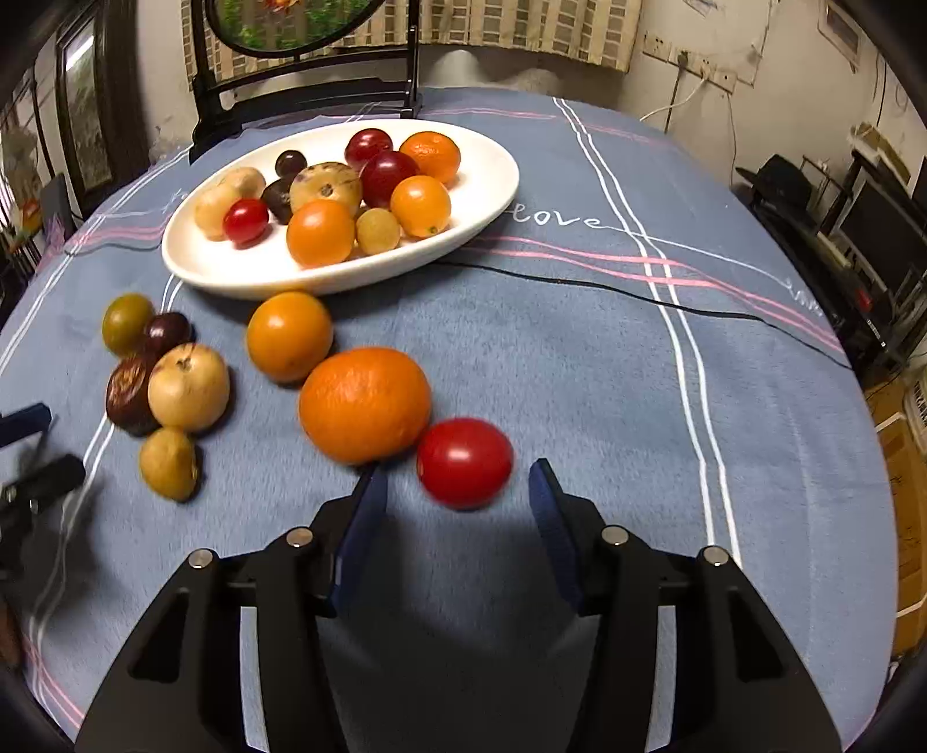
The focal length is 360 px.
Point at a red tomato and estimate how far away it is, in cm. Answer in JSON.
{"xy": [465, 462], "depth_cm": 10.4}
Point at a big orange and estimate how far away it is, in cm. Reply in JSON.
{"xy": [365, 404], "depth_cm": 10.0}
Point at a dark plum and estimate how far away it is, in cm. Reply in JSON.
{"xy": [168, 333], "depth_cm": 13.7}
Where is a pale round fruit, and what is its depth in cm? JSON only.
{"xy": [189, 387], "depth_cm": 11.2}
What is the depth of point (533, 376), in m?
0.149
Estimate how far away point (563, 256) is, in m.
0.196
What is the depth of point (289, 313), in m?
0.126
